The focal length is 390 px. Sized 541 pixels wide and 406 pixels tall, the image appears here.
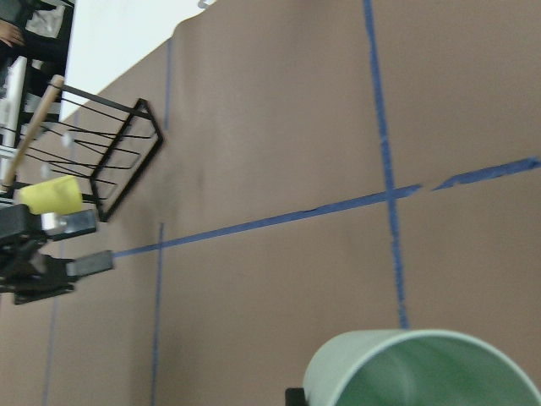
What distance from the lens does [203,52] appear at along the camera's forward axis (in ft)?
2.144

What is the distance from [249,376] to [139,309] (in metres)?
0.263

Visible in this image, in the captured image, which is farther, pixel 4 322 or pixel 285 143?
pixel 4 322

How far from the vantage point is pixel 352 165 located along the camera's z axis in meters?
0.426

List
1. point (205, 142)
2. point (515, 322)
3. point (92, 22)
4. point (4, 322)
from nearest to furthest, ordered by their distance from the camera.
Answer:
point (515, 322) → point (205, 142) → point (4, 322) → point (92, 22)

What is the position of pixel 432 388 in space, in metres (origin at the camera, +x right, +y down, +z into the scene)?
(0.075, 0.087, 0.183)

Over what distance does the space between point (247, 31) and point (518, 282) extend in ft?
1.583

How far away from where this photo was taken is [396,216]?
384mm

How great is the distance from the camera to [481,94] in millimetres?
352

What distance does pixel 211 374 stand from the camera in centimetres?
51.2

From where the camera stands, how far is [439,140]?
1.210ft

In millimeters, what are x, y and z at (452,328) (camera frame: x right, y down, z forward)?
(155, 109, 335)

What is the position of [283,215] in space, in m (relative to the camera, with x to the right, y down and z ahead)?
(0.015, 0.017, 0.478)

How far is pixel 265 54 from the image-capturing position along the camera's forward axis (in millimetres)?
550

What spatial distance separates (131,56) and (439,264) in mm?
1009

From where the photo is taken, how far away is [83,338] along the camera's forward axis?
0.750 meters

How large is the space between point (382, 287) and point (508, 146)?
0.548 ft

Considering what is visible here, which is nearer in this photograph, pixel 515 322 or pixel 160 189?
pixel 515 322

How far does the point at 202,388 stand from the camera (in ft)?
1.702

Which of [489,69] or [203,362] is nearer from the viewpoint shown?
[489,69]

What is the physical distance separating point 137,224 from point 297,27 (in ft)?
1.388

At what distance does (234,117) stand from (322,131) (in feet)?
0.538

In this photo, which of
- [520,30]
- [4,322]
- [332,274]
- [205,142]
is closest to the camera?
[520,30]
